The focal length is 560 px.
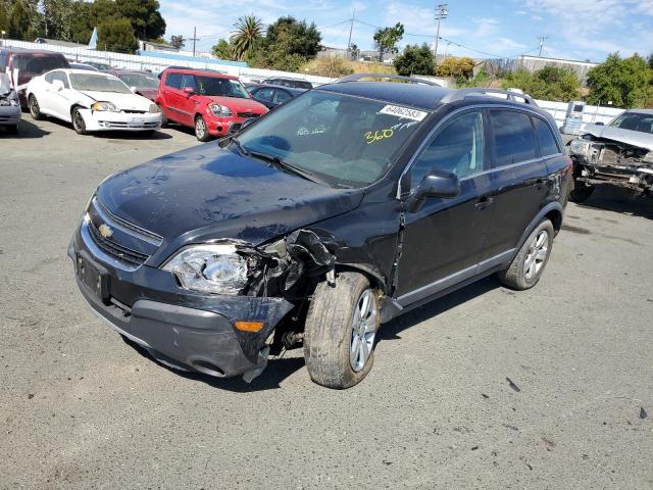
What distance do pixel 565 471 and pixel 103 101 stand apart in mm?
12034

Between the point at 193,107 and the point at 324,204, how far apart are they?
11.4 m

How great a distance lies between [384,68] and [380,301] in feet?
213

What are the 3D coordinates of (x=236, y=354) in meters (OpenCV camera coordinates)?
(-0.47, 0.57, 2.88)

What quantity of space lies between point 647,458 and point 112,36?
78.7 m

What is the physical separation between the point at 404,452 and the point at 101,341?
2125mm

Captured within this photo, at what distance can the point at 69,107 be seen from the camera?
12.7 m

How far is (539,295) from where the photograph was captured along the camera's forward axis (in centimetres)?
561

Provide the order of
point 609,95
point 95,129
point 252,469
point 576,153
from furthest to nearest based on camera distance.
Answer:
point 609,95 → point 95,129 → point 576,153 → point 252,469

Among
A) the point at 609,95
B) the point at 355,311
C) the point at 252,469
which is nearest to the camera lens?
the point at 252,469

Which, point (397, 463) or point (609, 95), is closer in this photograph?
point (397, 463)

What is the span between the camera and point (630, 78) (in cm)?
4284

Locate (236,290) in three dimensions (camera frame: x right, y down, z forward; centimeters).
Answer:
(-47, 23, 287)

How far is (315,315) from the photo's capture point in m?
3.18

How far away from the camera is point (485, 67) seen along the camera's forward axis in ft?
198

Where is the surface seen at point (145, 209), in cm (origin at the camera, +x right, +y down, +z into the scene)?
(-103, -20, 317)

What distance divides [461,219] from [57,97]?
11.9 metres

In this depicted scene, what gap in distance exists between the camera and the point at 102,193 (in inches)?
142

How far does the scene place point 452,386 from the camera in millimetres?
3697

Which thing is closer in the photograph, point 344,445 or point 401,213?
point 344,445

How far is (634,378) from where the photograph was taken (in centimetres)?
409

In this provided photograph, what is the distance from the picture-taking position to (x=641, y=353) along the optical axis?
14.8 feet
